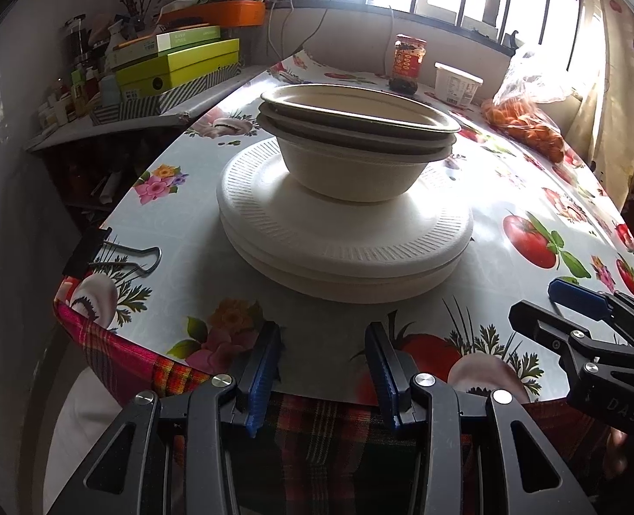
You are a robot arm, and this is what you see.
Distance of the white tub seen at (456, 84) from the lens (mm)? roughly 437 millimetres
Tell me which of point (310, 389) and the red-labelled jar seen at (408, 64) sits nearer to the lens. point (310, 389)
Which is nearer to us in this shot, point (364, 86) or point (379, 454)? point (379, 454)
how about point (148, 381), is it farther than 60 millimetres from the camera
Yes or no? yes
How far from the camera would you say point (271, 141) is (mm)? roughly 212 millimetres
